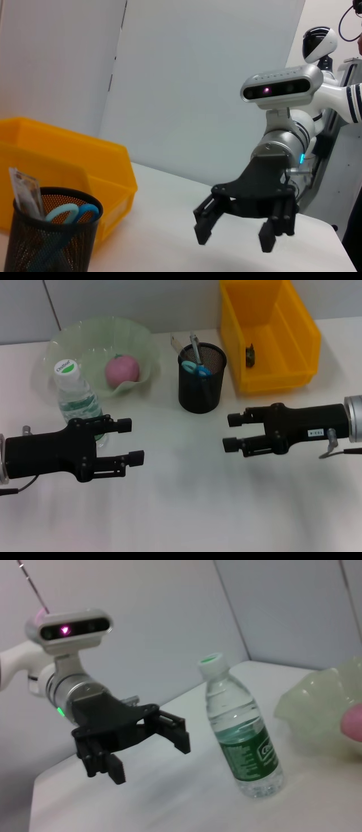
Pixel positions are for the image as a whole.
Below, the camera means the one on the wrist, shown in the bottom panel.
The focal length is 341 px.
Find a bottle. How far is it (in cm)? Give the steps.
Position in the image: (243, 736)
Edge pixels: (211, 655), (265, 796)
Size in pixels = √((265 − 211)² + (796 − 655)²) = 151 px
Actual size ≈ 18.2 cm
Depth = focal length × actual size / size in pixels = 341 × 18.2 / 151 = 41.1 cm
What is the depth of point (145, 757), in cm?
64.4
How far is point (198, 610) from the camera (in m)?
0.853
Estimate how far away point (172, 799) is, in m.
0.488
